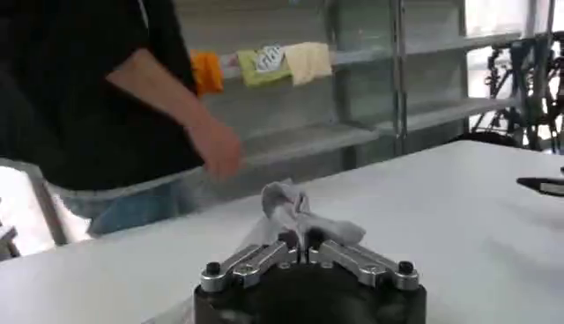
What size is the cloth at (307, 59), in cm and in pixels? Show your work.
Physical span: about 15.4 cm
Opposite edges: (304, 42), (312, 80)
Span in the image = sqrt((312 - 304)^2 + (80 - 42)^2) = 39 px
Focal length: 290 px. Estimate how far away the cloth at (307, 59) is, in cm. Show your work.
Depth = focal length * physical span / span in the image = 290 * 15.4 / 39 = 114.5 cm
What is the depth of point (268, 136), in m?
1.527
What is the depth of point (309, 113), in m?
1.630
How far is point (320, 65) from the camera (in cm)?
120.4
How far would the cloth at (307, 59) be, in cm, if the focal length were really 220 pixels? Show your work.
Depth = focal length * physical span / span in the image = 220 * 15.4 / 39 = 86.9 cm
